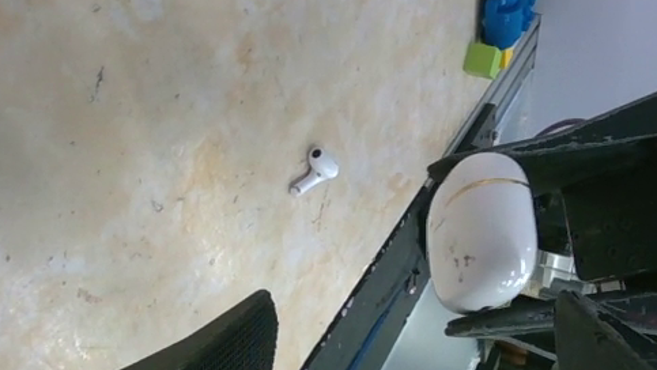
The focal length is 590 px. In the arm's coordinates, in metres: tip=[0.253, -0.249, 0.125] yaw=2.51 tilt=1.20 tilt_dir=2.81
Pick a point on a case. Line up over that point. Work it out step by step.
Case: pixel (483, 250)
Spot straight below the gripper: (87, 215)
Error right in the picture ≈ 0.022 m
Error up in the picture ≈ 0.005 m (measured in the arm's xy plane; from this camera angle, the point appears below the landing spot)
Picture right, in the arm's axes = (cos(yaw), sin(yaw)) = (cos(2.51), sin(2.51)) = (-0.807, 0.590)
Picture up, in the arm's axes = (-sin(yaw), cos(yaw)) = (-0.590, -0.807)
Move = error right · picture right + error up · picture up = 0.022 · (-0.807, 0.590) + 0.005 · (-0.590, -0.807) = (-0.021, 0.009) m
Target = tip + move = (0.253, -0.249) + (-0.021, 0.009) = (0.232, -0.240) m
Length of the move = √((-0.021)² + 0.009²) = 0.023 m
Lined up before moving (within 0.02 m)? 0.023 ≥ 0.02, so no
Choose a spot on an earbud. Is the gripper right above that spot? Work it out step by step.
Earbud: pixel (314, 170)
Spot straight below the gripper: (87, 215)
Error right in the picture ≈ 0.128 m
Error up in the picture ≈ -0.046 m (measured in the arm's xy plane; from this camera angle, the point appears above the landing spot)
Picture right, in the arm's axes = (cos(yaw), sin(yaw)) = (cos(2.51), sin(2.51)) = (-0.807, 0.590)
Picture up, in the arm's axes = (-sin(yaw), cos(yaw)) = (-0.590, -0.807)
Move = error right · picture right + error up · picture up = 0.128 · (-0.807, 0.590) + (-0.046) · (-0.590, -0.807) = (-0.076, 0.113) m
Target = tip + move = (0.253, -0.249) + (-0.076, 0.113) = (0.177, -0.136) m
Length of the move = √((-0.076)² + 0.113²) = 0.136 m
Lined up (within 0.02 m)? 0.136 ≥ 0.02, so no
